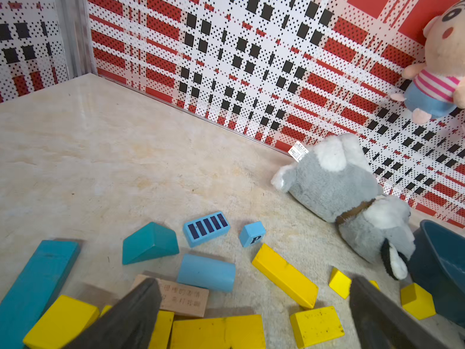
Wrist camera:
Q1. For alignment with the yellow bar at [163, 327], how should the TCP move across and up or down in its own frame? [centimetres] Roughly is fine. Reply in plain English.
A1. To center the yellow bar at [163, 327] on the tool axis, the gripper moves 8 cm left and 11 cm down.

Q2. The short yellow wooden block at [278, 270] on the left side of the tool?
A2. no

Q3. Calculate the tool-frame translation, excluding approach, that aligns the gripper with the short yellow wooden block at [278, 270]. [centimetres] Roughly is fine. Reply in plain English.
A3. To line the gripper up with the short yellow wooden block at [278, 270] in its own frame, it should move 3 cm right and 13 cm down.

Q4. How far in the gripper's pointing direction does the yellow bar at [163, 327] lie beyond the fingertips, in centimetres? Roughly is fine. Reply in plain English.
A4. Projected onto the approach axis, the distance from the fingertips to the yellow bar at [163, 327] comes to 4 cm.

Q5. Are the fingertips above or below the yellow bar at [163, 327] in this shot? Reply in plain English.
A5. The fingertips appear above the yellow bar at [163, 327] in the shot.

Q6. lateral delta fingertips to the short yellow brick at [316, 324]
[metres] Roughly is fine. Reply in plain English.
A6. Centering the tool tip on the short yellow brick at [316, 324] calls for a sideways translation of 0.07 m right.

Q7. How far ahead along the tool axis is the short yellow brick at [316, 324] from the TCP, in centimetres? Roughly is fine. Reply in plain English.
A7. In the gripper's forward direction, the gap from the tips to the short yellow brick at [316, 324] measures 7 cm.

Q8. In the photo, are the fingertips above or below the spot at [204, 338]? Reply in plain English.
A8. The fingertips appear above the spot at [204, 338] in the photo.

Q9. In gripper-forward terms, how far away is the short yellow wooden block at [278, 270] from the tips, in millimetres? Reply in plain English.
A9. In the gripper's forward direction, the gap from the tips to the short yellow wooden block at [278, 270] measures 117 mm.

